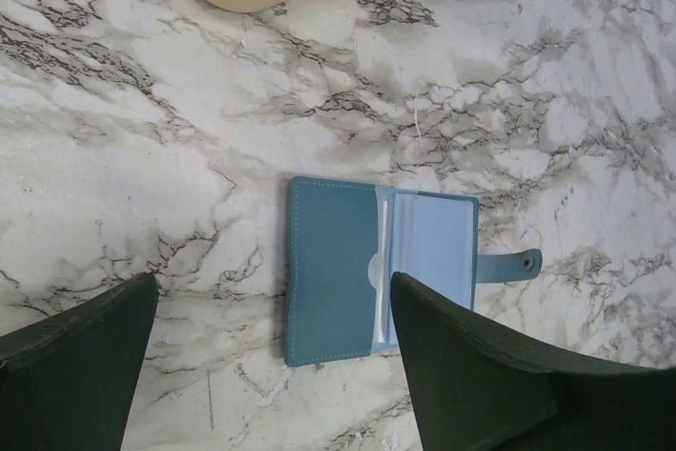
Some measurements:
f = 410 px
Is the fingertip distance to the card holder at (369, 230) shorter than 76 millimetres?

no

